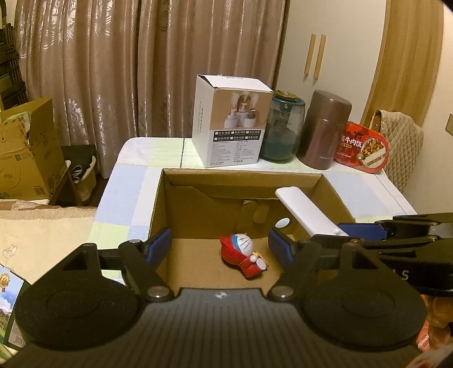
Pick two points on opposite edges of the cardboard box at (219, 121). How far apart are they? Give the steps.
True size ≈ 16.6 cm
Edges: (193, 119), (265, 125)
Size in the image = √((265 − 193)² + (125 − 119)²) = 72 px
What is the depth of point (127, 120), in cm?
130.5
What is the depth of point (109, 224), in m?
0.311
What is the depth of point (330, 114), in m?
0.451
